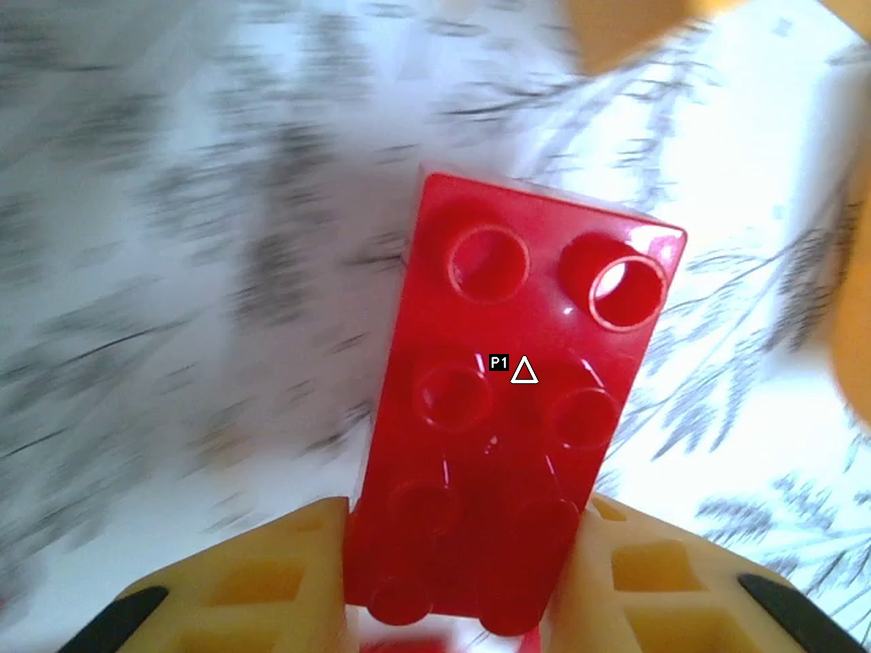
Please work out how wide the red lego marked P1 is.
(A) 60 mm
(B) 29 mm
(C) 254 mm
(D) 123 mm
B

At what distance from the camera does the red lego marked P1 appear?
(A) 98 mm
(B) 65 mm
B

